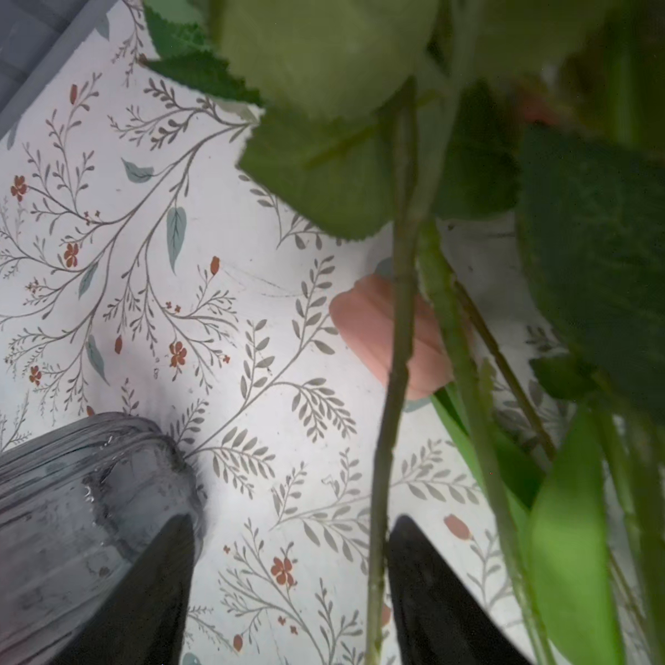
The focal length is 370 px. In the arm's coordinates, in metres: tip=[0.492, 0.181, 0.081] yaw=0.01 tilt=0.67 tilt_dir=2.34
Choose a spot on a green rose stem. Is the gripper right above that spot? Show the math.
Green rose stem: at (530, 414)
Where the gripper would land: (366, 453)
Error right in the image ≈ 0.058 m
Error up in the image ≈ 0.021 m
Image right, in the arm's axes = (cos(yaw), sin(yaw)) = (cos(0.01), sin(0.01)) = (1.000, 0.010)
Image up, in the arm's axes = (-sin(yaw), cos(yaw)) = (-0.010, 1.000)
Move = error right × image right + error up × image up = 0.058 × (1.000, 0.010) + 0.021 × (-0.010, 1.000) = (0.058, 0.022) m
New position = tip + move = (0.492, 0.181) + (0.058, 0.022) = (0.550, 0.203) m
Length of the move = √(0.058² + 0.022²) = 0.062 m
Lined up (within 0.02 m)? 0.062 ≥ 0.02, so no
